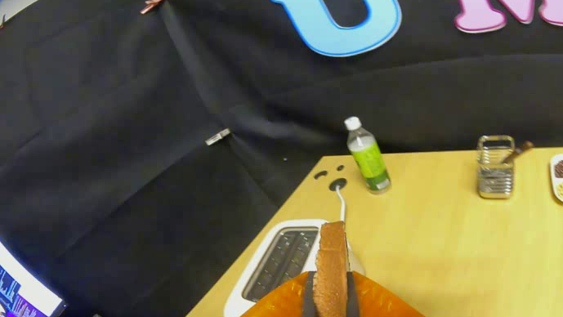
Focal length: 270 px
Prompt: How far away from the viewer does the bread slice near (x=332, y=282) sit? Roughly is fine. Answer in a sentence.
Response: The range from the camera to the bread slice near (x=332, y=282) is 11 cm.

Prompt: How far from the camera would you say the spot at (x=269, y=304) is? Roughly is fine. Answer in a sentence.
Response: The camera sees the spot at (x=269, y=304) at a depth of 10 cm.

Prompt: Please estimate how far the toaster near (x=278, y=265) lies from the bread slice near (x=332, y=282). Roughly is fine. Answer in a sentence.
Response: The real-world distance between the toaster near (x=278, y=265) and the bread slice near (x=332, y=282) is approximately 24 cm.

